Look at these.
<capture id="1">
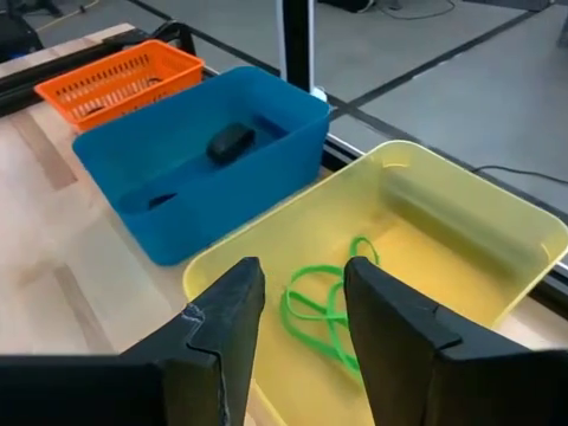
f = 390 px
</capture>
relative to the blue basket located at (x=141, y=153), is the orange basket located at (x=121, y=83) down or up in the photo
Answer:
up
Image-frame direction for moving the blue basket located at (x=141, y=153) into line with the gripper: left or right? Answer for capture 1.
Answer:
right
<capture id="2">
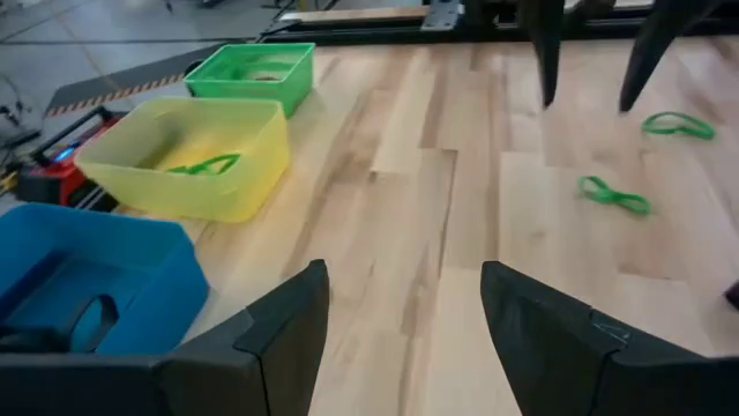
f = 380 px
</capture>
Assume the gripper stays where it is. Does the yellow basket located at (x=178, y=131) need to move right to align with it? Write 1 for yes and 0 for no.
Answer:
1
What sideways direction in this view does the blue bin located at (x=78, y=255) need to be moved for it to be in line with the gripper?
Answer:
right
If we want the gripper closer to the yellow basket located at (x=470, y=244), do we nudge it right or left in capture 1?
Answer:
right
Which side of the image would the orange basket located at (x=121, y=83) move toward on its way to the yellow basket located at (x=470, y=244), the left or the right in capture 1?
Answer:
right
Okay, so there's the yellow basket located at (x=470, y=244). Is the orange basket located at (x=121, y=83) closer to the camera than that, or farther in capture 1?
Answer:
farther
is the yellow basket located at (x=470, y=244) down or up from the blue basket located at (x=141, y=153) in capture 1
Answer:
down
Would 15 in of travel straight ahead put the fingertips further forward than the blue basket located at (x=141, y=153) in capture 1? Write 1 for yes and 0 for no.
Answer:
1
